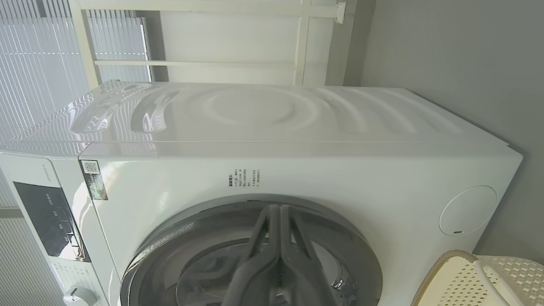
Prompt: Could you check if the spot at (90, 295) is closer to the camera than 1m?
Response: Yes.

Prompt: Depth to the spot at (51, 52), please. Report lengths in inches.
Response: 51.2in.

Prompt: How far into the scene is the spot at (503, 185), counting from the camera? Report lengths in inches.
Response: 18.7in.

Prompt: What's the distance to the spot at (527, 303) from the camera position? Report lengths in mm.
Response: 352mm.

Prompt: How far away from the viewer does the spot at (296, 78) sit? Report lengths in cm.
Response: 128.0cm.

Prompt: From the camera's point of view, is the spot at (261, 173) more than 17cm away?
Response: Yes.

